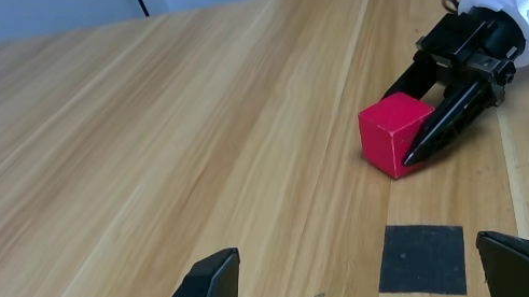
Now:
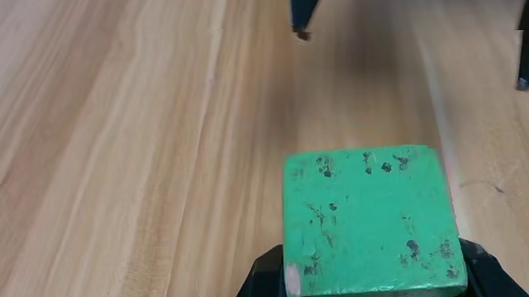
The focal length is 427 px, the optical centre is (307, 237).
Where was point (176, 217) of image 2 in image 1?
[310, 189]
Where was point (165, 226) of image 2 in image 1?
[303, 194]
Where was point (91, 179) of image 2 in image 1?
[256, 170]
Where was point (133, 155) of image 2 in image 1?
[282, 157]
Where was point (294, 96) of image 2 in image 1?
hidden
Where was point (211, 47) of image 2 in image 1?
[336, 94]
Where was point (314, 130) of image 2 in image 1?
hidden
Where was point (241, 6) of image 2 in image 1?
[358, 68]
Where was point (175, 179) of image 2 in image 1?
[310, 168]
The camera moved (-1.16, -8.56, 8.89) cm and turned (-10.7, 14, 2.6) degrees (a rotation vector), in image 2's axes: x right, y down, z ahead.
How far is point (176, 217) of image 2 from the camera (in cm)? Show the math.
Match in image 1: (310, 189)
Lens distortion: small
With the camera's turn undone = (310, 189) rotated by (10.7, -14, -2.6) degrees = (197, 105)
Disparity in y = 105 - 217 = -112 px
Pixels from centre = 105 - 237 = -132 px
Depth = (focal length · move down - pixels from centre · move ahead) / disparity = (427 · (-8.56) - (-132) · 8.89) / (-112) = (-3655.12 - (-1173.48)) / (-112) = -2481.64 / (-112) = 22.2 cm
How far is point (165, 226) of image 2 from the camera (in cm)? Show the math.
Match in image 1: (303, 194)
Lens distortion: small
With the camera's turn undone = (303, 194) rotated by (10.7, -14, -2.6) degrees = (190, 110)
Disparity in y = 110 - 226 = -116 px
Pixels from centre = 110 - 237 = -127 px
Depth = (focal length · move down - pixels from centre · move ahead) / disparity = (427 · (-8.56) - (-127) · 8.89) / (-116) = (-3655.12 - (-1129.03)) / (-116) = -2526.09 / (-116) = 21.8 cm
